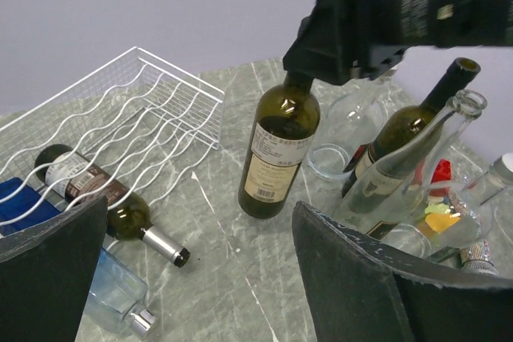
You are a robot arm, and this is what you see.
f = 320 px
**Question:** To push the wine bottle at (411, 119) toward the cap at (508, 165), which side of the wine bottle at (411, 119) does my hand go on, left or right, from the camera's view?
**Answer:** left

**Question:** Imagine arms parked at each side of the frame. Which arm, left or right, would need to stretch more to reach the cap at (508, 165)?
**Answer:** left

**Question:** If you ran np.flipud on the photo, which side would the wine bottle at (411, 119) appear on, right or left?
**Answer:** right

